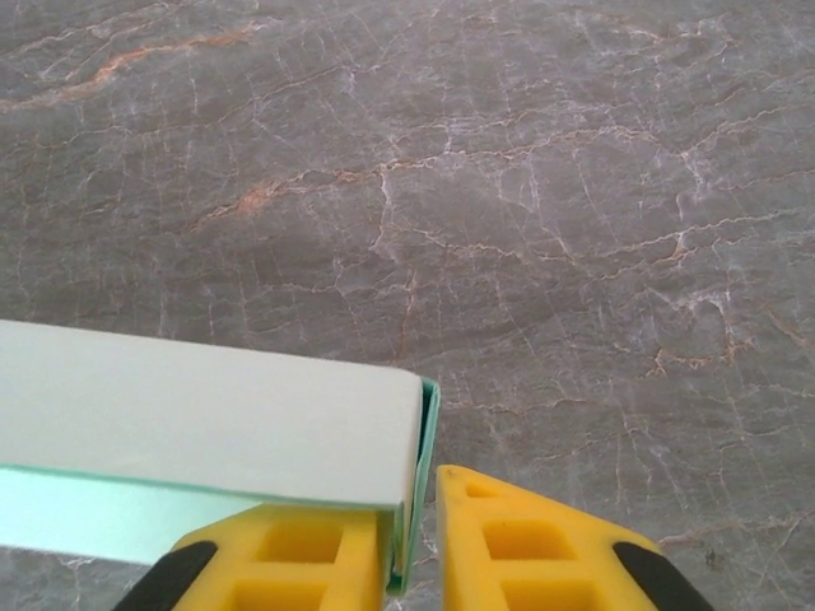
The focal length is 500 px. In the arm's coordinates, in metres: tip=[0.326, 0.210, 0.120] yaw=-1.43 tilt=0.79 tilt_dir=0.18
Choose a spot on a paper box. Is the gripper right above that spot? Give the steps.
Paper box: at (191, 420)
Spot straight below the gripper: (414, 488)
Gap right in the image ≈ -0.038 m
Gap up in the image ≈ 0.011 m
Image right, in the arm's axes = (cos(yaw), sin(yaw)) = (cos(-1.43), sin(-1.43)) = (0.140, -0.990)
Image up, in the arm's axes = (-sin(yaw), cos(yaw)) = (0.990, 0.140)
Move = gap right × image right + gap up × image up = -0.038 × (0.140, -0.990) + 0.011 × (0.990, 0.140) = (0.006, 0.039) m
Goal = tip + move = (0.326, 0.210) + (0.006, 0.039) = (0.332, 0.249) m
Length of the move = √(0.006² + 0.039²) = 0.039 m
Lined up (within 0.02 m)? 0.039 ≥ 0.02, so no
